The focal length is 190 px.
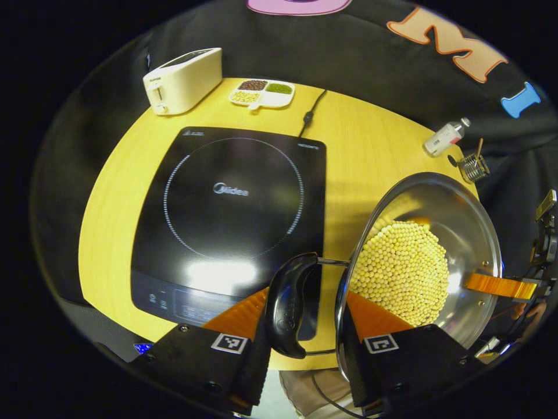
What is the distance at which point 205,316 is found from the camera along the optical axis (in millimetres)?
177

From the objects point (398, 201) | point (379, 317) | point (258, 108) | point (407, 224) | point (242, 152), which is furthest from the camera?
point (258, 108)

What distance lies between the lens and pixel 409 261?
0.167 metres

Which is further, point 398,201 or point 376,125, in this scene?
point 376,125

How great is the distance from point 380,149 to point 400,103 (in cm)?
25.0

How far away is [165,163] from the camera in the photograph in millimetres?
244

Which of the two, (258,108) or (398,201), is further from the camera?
(258,108)

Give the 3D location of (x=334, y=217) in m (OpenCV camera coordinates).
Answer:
(0.090, 0.016, 0.294)

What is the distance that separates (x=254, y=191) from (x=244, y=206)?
0.027m

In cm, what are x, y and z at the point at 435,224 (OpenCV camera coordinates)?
(19.8, 2.1, 17.6)

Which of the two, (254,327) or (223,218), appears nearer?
(254,327)

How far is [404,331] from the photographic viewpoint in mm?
53

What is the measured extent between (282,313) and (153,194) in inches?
9.59

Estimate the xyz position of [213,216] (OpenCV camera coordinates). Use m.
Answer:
(-0.084, 0.009, 0.224)

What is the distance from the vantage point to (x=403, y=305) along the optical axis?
5.63 inches

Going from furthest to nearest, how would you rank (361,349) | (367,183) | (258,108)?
(258,108), (367,183), (361,349)

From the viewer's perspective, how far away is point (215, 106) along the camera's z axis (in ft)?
1.189

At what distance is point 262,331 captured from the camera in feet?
0.265

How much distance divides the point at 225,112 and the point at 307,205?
1.029ft

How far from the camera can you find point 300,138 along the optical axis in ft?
0.950

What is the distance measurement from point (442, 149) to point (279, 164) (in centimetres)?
46.5

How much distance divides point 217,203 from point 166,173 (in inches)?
4.15

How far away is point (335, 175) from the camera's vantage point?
0.326 m
